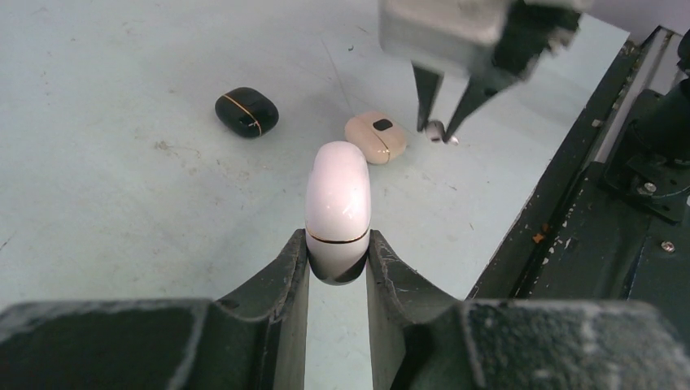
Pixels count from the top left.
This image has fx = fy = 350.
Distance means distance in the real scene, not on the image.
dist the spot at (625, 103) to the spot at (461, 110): 31.0 centimetres
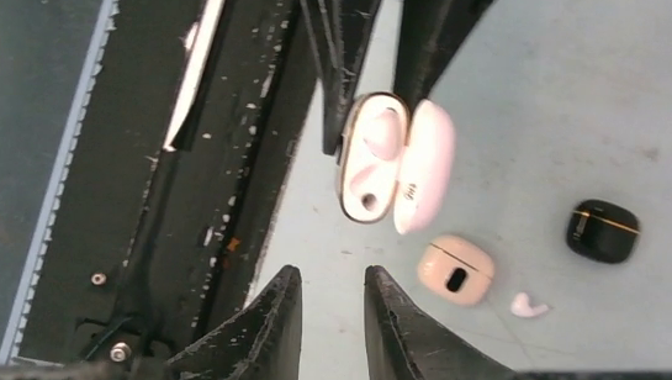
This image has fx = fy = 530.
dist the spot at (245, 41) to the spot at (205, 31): 3.0 centimetres
